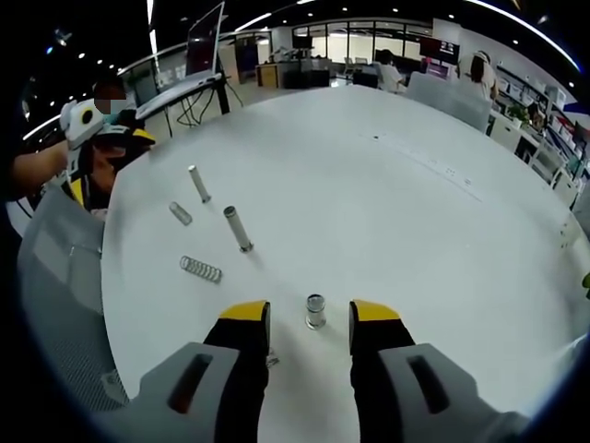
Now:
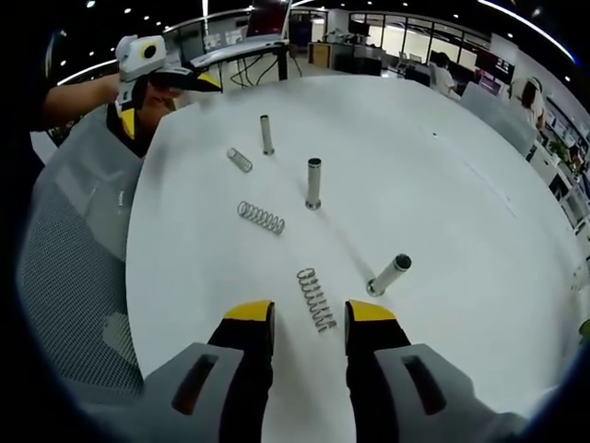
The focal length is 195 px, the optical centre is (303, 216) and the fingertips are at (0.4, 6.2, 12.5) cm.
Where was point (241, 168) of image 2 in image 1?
[183, 221]
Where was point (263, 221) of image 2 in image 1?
[203, 272]
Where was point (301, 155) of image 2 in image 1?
[239, 195]
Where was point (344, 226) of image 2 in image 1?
[277, 264]
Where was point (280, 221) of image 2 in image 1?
[217, 270]
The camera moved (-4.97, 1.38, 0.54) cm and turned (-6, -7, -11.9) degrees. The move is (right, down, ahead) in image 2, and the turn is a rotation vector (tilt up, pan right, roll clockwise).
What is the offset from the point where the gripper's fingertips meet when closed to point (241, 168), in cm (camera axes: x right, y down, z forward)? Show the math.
Same point in image 1: (183, 221)
Lens distortion: too large to triangulate
Depth by eye ≈ 24.1 cm
Right of the camera ≈ -8.1 cm
Down from the camera ≈ -6.3 cm
From the fingertips = (right, down, depth) - fingertips = (-8.1, -6.3, 24.1) - (0.4, 6.2, 12.5) = (-8.5, -12.5, 11.6) cm
Would the fingertips close on that exact spot? no
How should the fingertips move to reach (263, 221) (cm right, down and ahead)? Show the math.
Same point in image 1: (203, 272)
Lens distortion: too large to triangulate
Depth by eye ≈ 18.7 cm
Right of the camera = (x - centre x) * depth / focal length = (263 - 303) * 18.7 / 195 = -3.8 cm
Down from the camera = (y - centre y) * depth / focal length = (221 - 216) * 18.7 / 195 = 0.5 cm
From the fingertips = (right, down, depth) - fingertips = (-3.8, 0.5, 18.7) - (0.4, 6.2, 12.5) = (-4.2, -5.7, 6.2) cm
Would the fingertips close on that exact spot? no
